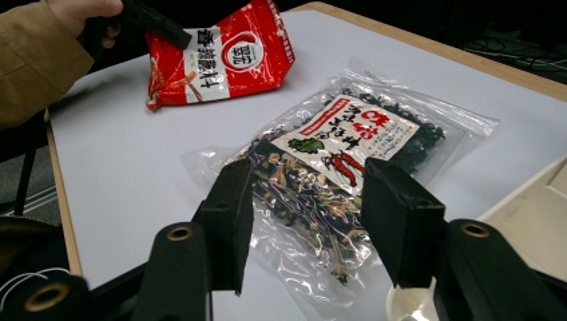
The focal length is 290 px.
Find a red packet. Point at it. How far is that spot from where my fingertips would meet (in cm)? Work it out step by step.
Where the fingertips would meet: pixel (306, 177), depth ≈ 11.2 cm
Red packet: pixel (234, 62), depth ≈ 40.3 cm
Ahead = object depth - fingertip depth = 40.3 - 11.2 = 29.1 cm
Right of the fingertips ≈ -7.6 cm
Down from the fingertips ≈ -14.3 cm
Distance = √(ahead² + right² + down²) = √(29.1² + (-7.6)² + (-14.3)²) = 33.3 cm
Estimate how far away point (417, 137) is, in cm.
29.1
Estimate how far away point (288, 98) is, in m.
0.388
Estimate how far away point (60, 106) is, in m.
0.433
